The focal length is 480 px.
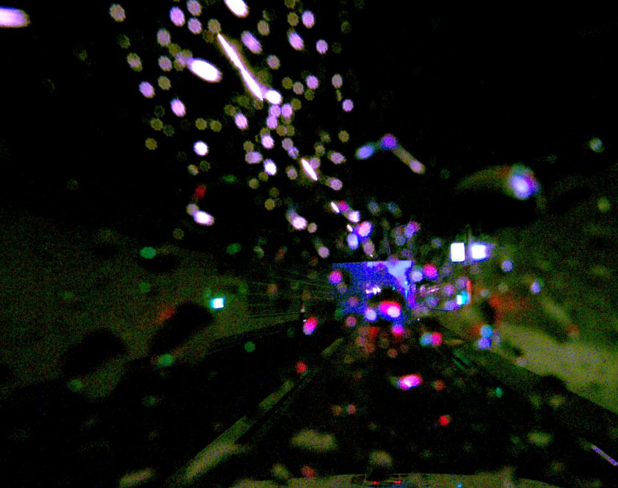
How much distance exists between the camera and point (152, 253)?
13.6 meters

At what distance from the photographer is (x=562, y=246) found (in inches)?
271

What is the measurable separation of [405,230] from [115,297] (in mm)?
17957

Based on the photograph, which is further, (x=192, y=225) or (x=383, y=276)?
(x=383, y=276)

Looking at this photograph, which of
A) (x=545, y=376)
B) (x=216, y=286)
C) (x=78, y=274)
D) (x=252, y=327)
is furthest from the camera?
(x=252, y=327)

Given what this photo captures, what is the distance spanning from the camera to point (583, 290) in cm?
614

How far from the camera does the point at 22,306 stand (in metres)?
9.03

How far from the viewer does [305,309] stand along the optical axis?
3375cm

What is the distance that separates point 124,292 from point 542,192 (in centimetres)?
957

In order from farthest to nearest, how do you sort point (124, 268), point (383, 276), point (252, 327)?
1. point (383, 276)
2. point (252, 327)
3. point (124, 268)

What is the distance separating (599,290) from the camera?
567 centimetres

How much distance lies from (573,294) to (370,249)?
98.5ft

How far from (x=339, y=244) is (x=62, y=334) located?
2400cm

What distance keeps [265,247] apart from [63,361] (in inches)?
601

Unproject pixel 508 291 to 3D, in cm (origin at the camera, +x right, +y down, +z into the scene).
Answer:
(441, 102, 1008)

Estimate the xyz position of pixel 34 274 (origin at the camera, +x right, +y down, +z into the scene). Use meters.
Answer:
(-4.81, 0.58, 9.38)

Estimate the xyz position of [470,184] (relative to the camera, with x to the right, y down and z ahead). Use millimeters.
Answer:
(4889, -1804, 14214)

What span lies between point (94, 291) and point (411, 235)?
67.2 feet

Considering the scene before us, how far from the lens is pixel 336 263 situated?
52.0 meters

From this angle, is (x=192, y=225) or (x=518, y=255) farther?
(x=192, y=225)

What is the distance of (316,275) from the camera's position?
126 ft

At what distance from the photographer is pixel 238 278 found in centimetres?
2032

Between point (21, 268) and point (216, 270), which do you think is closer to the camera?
point (21, 268)
